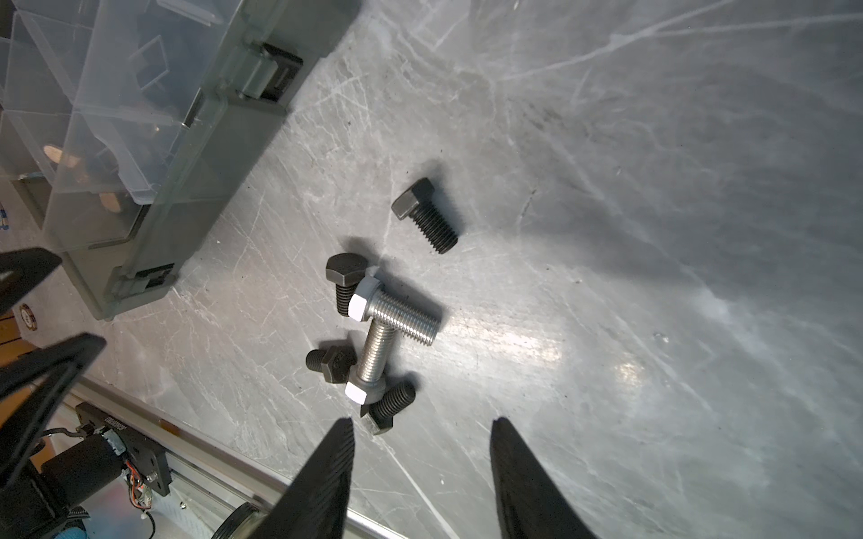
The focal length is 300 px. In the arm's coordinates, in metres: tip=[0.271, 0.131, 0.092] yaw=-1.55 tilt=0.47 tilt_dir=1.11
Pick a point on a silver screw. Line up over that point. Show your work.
Silver screw: at (373, 302)
Spot straight below the gripper: (479, 324)
Error right in the picture ≈ -0.055 m
Error up in the picture ≈ 0.010 m
Picture right, in the arm's axes = (cos(yaw), sin(yaw)) = (cos(-1.55), sin(-1.55)) = (0.021, -1.000)
Picture up, in the arm's axes = (-sin(yaw), cos(yaw)) = (1.000, 0.021)
Move = error right * picture right + error up * picture up = -0.055 * (0.021, -1.000) + 0.010 * (1.000, 0.021) = (0.009, 0.055) m
Goal = tip + move = (0.271, 0.131) + (0.009, 0.055) = (0.280, 0.186) m
Length of the move = sqrt(0.009^2 + 0.055^2) = 0.056 m
Lined up already (within 0.02 m)? 0.056 >= 0.02, so no
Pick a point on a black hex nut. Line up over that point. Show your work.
Black hex nut: at (346, 266)
Spot straight below the gripper: (479, 324)
Error right in the picture ≈ -0.073 m
Error up in the picture ≈ 0.028 m
Picture right, in the arm's axes = (cos(yaw), sin(yaw)) = (cos(-1.55), sin(-1.55)) = (0.021, -1.000)
Picture up, in the arm's axes = (-sin(yaw), cos(yaw)) = (1.000, 0.021)
Move = error right * picture right + error up * picture up = -0.073 * (0.021, -1.000) + 0.028 * (1.000, 0.021) = (0.026, 0.074) m
Goal = tip + move = (0.271, 0.131) + (0.026, 0.074) = (0.297, 0.205) m
Length of the move = sqrt(0.026^2 + 0.074^2) = 0.078 m
Lined up already (within 0.02 m)? 0.078 >= 0.02, so no
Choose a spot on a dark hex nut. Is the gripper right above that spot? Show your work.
Dark hex nut: at (418, 193)
Spot straight below the gripper: (479, 324)
Error right in the picture ≈ -0.027 m
Error up in the picture ≈ 0.066 m
Picture right, in the arm's axes = (cos(yaw), sin(yaw)) = (cos(-1.55), sin(-1.55)) = (0.021, -1.000)
Picture up, in the arm's axes = (-sin(yaw), cos(yaw)) = (1.000, 0.021)
Move = error right * picture right + error up * picture up = -0.027 * (0.021, -1.000) + 0.066 * (1.000, 0.021) = (0.065, 0.028) m
Goal = tip + move = (0.271, 0.131) + (0.065, 0.028) = (0.336, 0.159) m
Length of the move = sqrt(0.065^2 + 0.028^2) = 0.071 m
Lined up (within 0.02 m)? 0.071 >= 0.02, so no
